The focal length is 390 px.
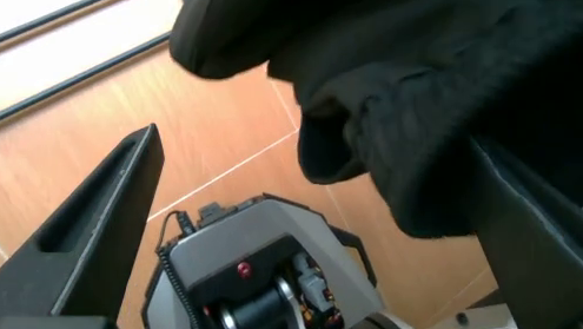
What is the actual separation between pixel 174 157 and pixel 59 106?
14.10 inches

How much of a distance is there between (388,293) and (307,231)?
627mm

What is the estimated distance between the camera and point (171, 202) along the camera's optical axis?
1191 mm

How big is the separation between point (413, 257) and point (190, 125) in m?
0.977

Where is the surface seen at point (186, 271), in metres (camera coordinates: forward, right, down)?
(0.881, -0.241, 0.246)

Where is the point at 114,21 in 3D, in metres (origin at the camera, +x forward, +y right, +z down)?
(1.145, -0.542, -0.438)

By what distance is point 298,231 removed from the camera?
1007 millimetres

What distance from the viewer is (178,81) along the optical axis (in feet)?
3.963

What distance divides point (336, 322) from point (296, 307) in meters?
0.110

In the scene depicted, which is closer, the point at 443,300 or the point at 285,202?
the point at 285,202

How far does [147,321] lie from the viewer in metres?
0.882

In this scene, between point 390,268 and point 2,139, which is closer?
point 2,139

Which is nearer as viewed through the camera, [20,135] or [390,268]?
[20,135]

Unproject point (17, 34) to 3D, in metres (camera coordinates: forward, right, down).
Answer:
(1.042, -0.777, -0.367)

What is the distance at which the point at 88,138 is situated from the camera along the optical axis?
3.639 feet

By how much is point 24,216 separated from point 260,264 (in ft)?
2.235

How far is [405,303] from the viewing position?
4.928 ft

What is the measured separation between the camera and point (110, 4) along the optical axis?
114.1cm

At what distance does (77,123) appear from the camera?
3.603ft

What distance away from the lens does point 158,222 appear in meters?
1.167

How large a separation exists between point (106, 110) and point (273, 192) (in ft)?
1.934
